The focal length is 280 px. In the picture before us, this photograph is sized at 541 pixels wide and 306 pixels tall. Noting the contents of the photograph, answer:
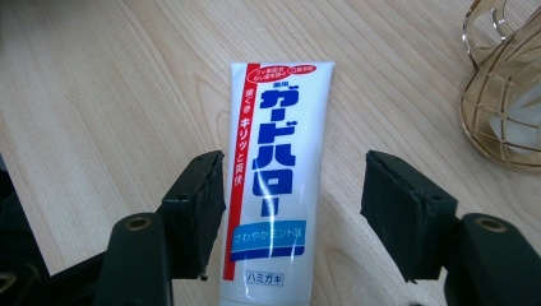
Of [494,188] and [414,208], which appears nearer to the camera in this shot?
[414,208]

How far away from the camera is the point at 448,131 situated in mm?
155

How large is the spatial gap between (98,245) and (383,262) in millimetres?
152

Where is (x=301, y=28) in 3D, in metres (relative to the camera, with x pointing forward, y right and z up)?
(0.180, 0.021, 0.081)

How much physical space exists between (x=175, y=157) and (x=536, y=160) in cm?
19.3

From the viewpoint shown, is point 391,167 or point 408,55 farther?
point 408,55

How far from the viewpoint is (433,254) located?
67 millimetres

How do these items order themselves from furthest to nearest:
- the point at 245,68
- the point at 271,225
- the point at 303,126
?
the point at 245,68, the point at 303,126, the point at 271,225

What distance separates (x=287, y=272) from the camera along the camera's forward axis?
0.365 feet

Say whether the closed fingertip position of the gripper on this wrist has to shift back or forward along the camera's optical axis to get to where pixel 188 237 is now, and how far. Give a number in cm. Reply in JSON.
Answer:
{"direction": "back", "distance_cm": 4.4}

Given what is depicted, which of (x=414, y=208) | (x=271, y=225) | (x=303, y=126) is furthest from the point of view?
(x=303, y=126)

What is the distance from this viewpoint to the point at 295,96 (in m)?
0.145

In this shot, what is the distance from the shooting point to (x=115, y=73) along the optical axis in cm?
18.2

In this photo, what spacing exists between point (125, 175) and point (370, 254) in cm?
14.3

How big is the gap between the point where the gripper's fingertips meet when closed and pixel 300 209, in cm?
2.0

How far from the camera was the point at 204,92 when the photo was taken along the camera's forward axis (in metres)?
0.173

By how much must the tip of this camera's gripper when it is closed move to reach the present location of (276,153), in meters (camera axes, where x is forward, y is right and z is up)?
(0.018, -0.006, 0.006)

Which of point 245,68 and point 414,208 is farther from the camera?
point 245,68

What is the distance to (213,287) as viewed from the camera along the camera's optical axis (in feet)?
0.467

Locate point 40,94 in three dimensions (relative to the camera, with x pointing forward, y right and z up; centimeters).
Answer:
(18.1, -15.1, 3.8)

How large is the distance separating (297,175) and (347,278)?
0.061 meters

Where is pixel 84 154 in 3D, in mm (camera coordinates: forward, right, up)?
(167, -112, -1)

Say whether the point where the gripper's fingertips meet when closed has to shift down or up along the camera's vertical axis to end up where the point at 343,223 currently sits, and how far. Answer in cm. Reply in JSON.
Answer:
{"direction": "down", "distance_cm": 3.1}

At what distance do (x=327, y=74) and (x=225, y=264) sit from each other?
0.111 m

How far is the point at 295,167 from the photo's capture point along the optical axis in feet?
0.415

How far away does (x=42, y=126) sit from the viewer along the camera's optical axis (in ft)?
0.572

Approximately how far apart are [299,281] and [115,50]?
184mm
